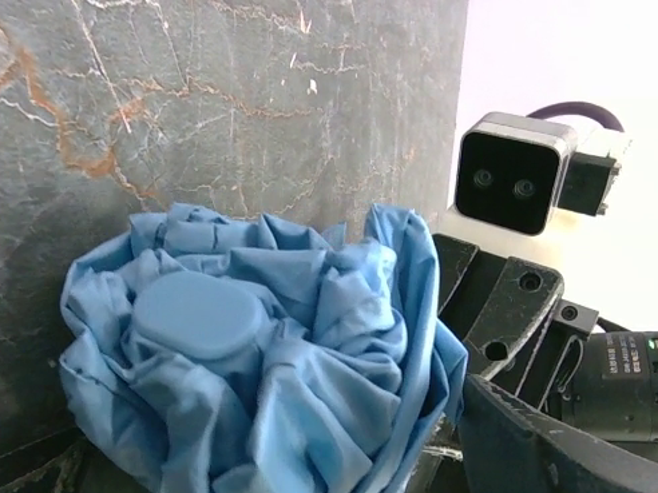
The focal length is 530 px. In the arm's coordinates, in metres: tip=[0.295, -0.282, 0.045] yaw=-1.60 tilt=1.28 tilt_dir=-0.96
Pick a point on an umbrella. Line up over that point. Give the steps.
Umbrella: at (272, 428)
Going straight down, the gripper lands at: (190, 374)
Gap right in the image ≈ -0.057 m (measured in the arm's xy plane; from this camera angle, the point appears right of the landing spot)
Gap up in the image ≈ 0.017 m (measured in the arm's xy plane; from this camera angle, the point appears below the landing spot)
Image right, in the arm's axes = (cos(yaw), sin(yaw)) = (cos(-1.60), sin(-1.60)) = (-0.029, -1.000)
Image up, in the arm's axes = (-sin(yaw), cos(yaw)) = (1.000, -0.029)
Move = gap right * image right + gap up * image up = -0.057 * (-0.029, -1.000) + 0.017 * (1.000, -0.029) = (0.019, 0.057) m
Goal = tip + move = (0.295, -0.282) + (0.019, 0.057) = (0.314, -0.225) m
Length of the move = sqrt(0.019^2 + 0.057^2) = 0.060 m
Lined up before the move (within 0.02 m)? 0.060 >= 0.02, so no
